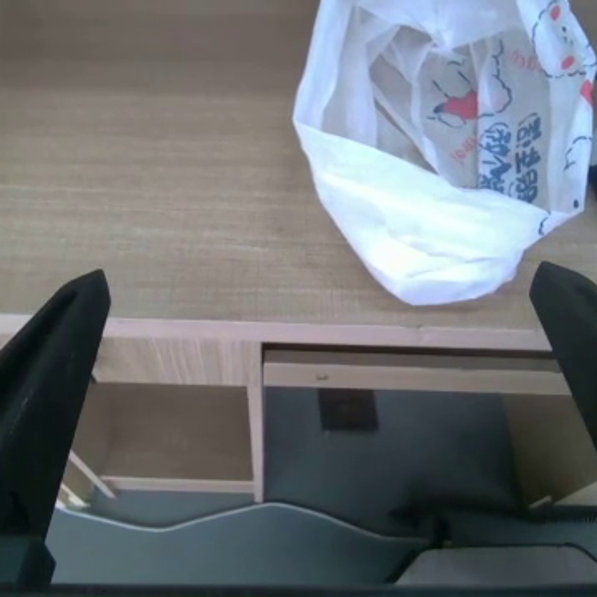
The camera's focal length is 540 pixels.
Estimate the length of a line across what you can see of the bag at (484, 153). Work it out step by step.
Physical size ≈ 21.3 cm
Edges: (304, 153), (591, 153)
Size in the image = 591 - 304 = 287 px
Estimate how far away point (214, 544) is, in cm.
97.4
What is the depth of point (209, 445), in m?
0.960
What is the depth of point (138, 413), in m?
0.978
